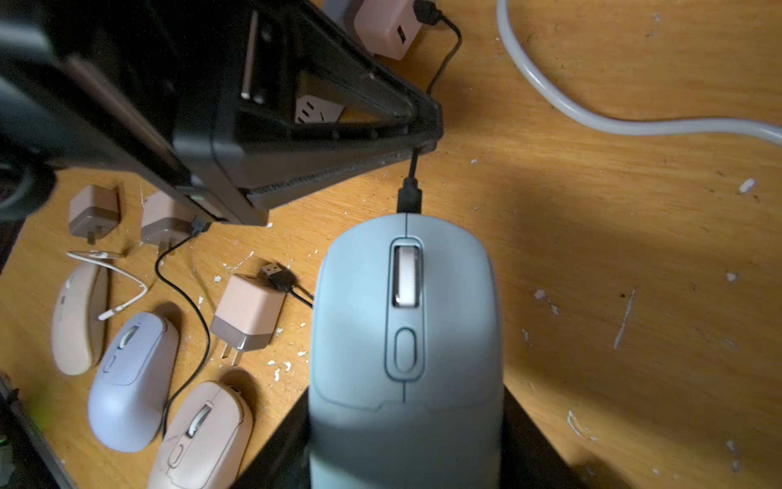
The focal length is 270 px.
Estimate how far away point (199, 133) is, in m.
0.069
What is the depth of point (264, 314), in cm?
20.4
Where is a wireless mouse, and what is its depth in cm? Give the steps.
Location: (405, 362)
Edge pixels: (311, 351), (501, 350)
Apparent span = √((501 − 311)² + (351 − 350)²) = 190 px
True span ≈ 4.9 cm
Depth = focal length × true span / apparent span = 270 × 4.9 / 190 = 7.0 cm
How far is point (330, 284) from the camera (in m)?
0.076
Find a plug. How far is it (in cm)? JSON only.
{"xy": [93, 216], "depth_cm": 30.2}
